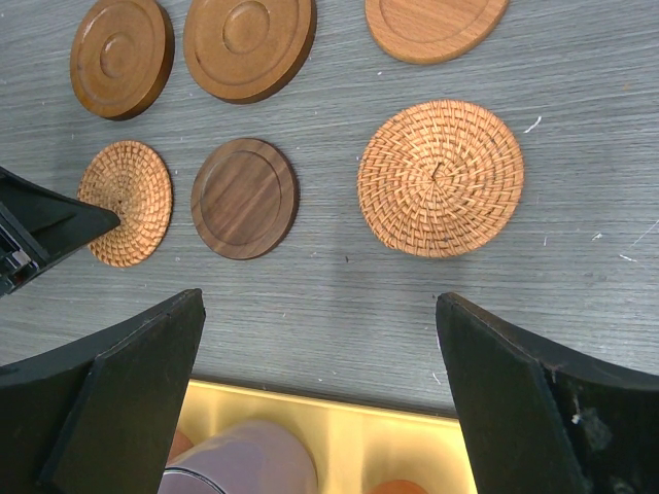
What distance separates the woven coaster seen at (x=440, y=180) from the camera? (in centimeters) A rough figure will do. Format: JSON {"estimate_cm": 25}
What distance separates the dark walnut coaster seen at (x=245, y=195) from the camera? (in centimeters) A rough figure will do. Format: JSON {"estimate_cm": 29}
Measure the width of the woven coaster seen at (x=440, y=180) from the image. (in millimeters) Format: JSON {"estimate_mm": 98}
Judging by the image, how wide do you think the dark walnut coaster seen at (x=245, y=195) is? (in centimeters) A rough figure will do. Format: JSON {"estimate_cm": 9}
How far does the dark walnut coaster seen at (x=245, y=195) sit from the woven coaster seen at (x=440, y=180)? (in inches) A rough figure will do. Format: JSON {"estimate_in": 5}
